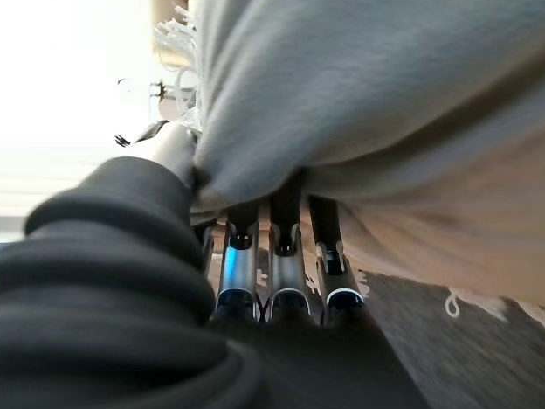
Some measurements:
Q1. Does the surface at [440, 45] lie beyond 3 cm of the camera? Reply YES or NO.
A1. YES

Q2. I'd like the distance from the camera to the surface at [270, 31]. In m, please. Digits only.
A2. 0.071

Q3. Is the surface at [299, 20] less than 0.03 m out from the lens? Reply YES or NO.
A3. NO

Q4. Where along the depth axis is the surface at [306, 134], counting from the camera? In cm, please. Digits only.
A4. 7.7

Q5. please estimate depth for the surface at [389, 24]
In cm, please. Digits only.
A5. 6.4

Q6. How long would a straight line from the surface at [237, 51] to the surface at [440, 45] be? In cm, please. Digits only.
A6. 5.2

